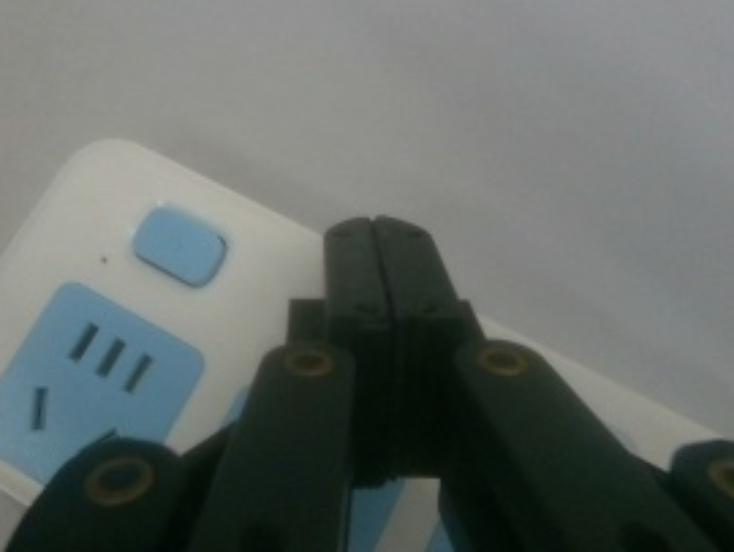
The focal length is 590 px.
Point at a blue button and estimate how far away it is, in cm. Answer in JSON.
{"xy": [178, 243], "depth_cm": 11.9}
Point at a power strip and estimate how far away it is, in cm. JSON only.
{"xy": [123, 322], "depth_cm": 11.5}
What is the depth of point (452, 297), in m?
0.08
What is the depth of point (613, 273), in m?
0.15
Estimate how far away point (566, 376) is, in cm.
11.2
